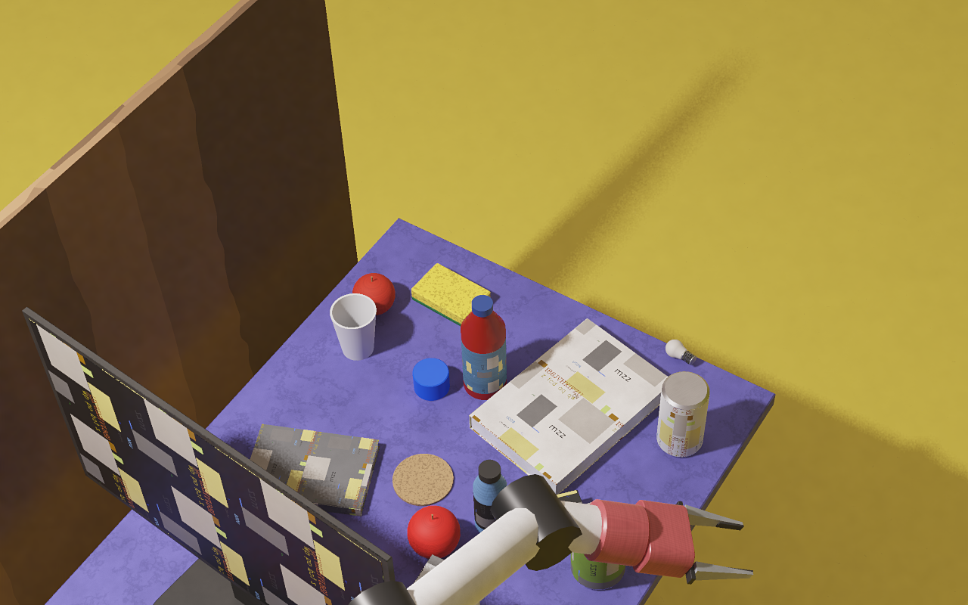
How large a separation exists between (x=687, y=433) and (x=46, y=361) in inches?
34.05

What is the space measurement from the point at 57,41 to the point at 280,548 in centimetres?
229.0

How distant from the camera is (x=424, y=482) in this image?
7.260ft

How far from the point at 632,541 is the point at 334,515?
53.6 cm

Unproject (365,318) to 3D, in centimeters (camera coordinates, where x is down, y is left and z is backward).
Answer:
(2.4, 17.7, -235.7)

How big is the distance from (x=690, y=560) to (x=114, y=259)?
2.835 feet

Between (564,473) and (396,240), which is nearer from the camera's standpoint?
(564,473)

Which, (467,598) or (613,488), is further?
(613,488)

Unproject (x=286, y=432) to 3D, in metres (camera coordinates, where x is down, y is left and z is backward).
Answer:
(0.186, 0.284, -2.258)

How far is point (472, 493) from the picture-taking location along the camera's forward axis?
86.79 inches

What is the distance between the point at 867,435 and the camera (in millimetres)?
2982

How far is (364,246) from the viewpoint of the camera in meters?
3.32

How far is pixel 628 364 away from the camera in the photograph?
230.5 cm

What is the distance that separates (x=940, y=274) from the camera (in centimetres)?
323.8

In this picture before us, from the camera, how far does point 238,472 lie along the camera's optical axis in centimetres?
175.1

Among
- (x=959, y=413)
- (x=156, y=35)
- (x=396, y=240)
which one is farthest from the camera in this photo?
(x=156, y=35)

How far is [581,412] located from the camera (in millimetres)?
2251
